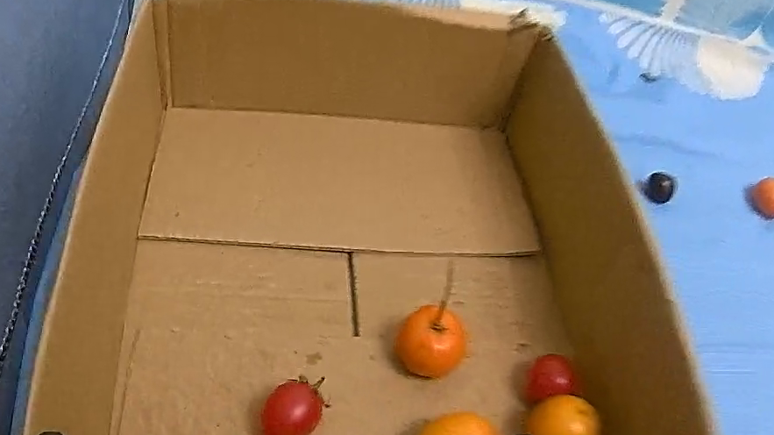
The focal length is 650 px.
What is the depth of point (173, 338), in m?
0.36
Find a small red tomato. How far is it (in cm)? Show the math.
Pixel: (291, 414)
Edge pixels: (261, 414), (323, 409)
Span in pixels = sqrt((323 - 261)**2 + (414 - 409)**2) = 62 px
Actual span ~ 3.1 cm
Depth = focal length * actual span / span in pixels = 650 * 3.1 / 62 = 32.5 cm
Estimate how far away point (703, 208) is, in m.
0.49
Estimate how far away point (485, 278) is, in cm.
40.3
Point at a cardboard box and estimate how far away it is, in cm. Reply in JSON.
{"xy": [291, 168], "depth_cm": 44.9}
